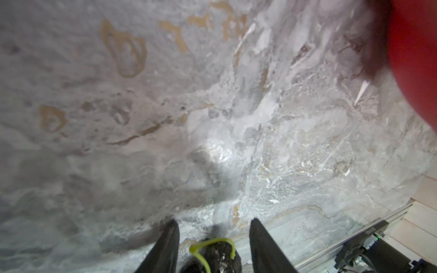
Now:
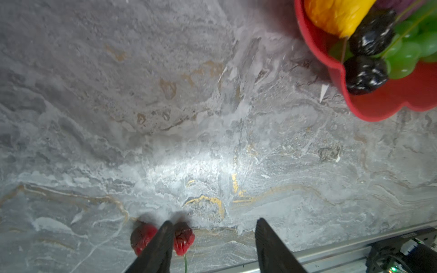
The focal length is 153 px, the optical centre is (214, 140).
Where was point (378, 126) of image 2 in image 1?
[388, 136]
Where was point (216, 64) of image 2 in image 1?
[237, 13]
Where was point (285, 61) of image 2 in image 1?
[337, 35]
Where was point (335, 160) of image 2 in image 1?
[345, 173]
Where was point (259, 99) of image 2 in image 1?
[291, 94]
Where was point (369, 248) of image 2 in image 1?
[341, 246]
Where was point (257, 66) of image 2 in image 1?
[301, 36]
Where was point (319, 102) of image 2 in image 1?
[354, 105]
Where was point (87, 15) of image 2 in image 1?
out of view
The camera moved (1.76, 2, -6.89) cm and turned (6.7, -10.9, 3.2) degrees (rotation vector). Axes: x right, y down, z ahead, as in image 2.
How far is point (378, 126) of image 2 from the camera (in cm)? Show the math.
In image 1: (388, 136)
Lens distortion: small
Corrected for the turn = (388, 136) rotated by (-6.7, 10.9, -3.2) degrees = (474, 142)
Parallax in x = 474 - 378 = 96 px
Pixels from centre = 474 - 214 = 260 px
Depth = (focal length * move right - pixels from centre * move ahead) / parallax = (153 * 1.76 - 260 * (-6.89)) / 96 = (269.28 - (-1791.4)) / 96 = 2060.68 / 96 = 21.5 cm
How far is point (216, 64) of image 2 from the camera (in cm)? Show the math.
In image 1: (237, 13)
Lens distortion: small, but non-square pixels can throw off triangulation
Estimated depth ≈ 13.6 cm
